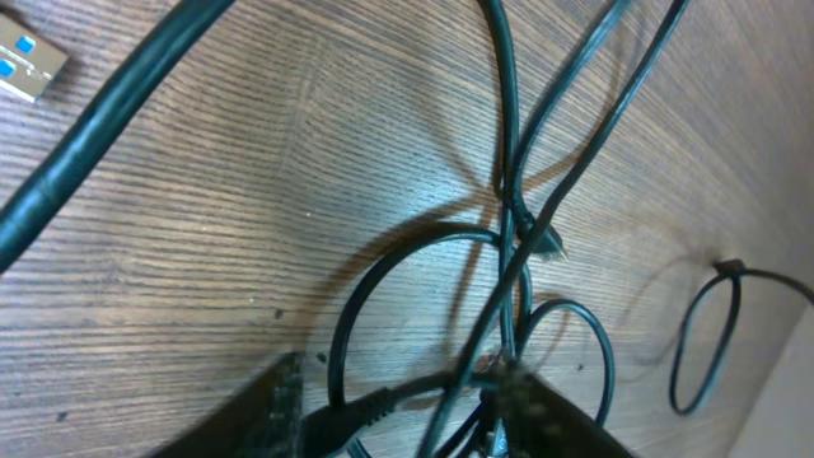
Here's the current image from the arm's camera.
To have my jaws aim straight at the USB plug, which way in my camera view: up or down?
Up.
How much further along its pointing direction must the tool tip go to reach the level of the USB plug, in m?
0.023 metres.
Tell me whether the USB plug is left or right of the end effector.
Left.
